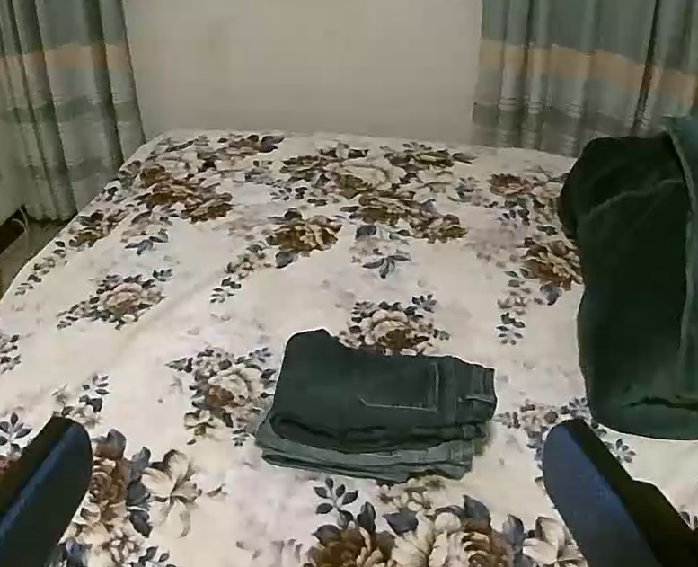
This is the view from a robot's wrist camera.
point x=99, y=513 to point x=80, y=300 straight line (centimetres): 53
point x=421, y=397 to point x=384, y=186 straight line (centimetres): 78
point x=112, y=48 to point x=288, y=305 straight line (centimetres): 147
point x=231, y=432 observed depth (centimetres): 77
